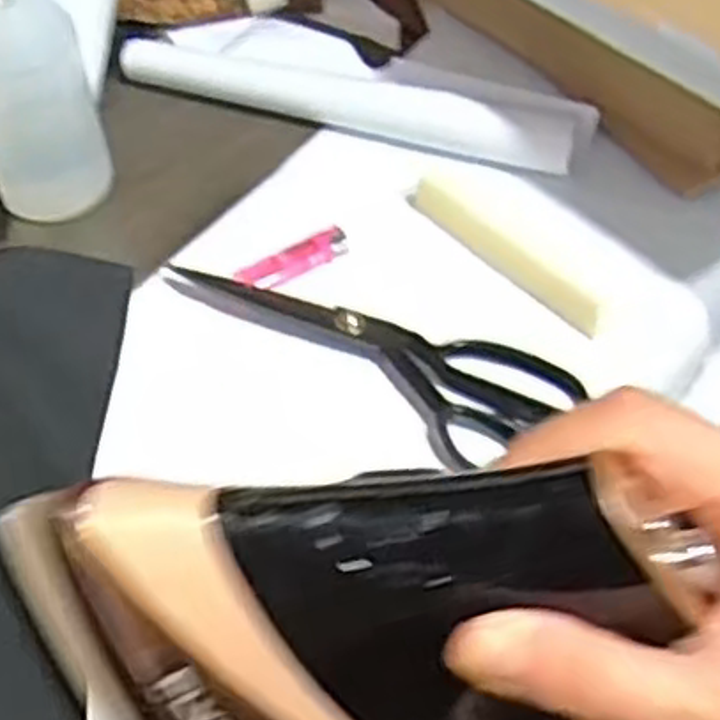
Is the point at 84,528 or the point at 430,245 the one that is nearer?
the point at 84,528

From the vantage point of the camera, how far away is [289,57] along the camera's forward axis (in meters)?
0.786

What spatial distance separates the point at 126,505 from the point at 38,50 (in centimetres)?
45.2

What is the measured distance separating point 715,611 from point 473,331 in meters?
0.384

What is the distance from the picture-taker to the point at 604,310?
63.4cm

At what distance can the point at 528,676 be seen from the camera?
9.85 inches

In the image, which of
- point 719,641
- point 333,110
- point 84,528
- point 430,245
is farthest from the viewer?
point 333,110

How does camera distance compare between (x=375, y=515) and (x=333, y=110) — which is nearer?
(x=375, y=515)

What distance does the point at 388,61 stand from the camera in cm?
78.2

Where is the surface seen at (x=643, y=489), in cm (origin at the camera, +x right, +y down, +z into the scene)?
(6.7, 3.1, 27.2)

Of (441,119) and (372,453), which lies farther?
(441,119)

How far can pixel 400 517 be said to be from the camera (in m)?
0.255

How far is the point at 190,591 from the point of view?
0.806 feet

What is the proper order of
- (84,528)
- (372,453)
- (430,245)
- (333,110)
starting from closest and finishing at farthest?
(84,528), (372,453), (430,245), (333,110)

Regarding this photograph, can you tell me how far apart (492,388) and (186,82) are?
33.7cm

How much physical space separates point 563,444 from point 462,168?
450 millimetres

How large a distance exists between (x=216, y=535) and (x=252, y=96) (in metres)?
0.577

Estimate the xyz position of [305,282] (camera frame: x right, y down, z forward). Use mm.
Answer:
(-33, -46, 663)

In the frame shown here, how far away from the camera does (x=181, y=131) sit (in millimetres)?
763

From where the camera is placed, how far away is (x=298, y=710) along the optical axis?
0.257 metres

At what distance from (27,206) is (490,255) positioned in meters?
0.296

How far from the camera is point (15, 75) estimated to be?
2.062 ft

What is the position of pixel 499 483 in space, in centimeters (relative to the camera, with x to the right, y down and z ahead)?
(3.1, 2.8, 25.4)
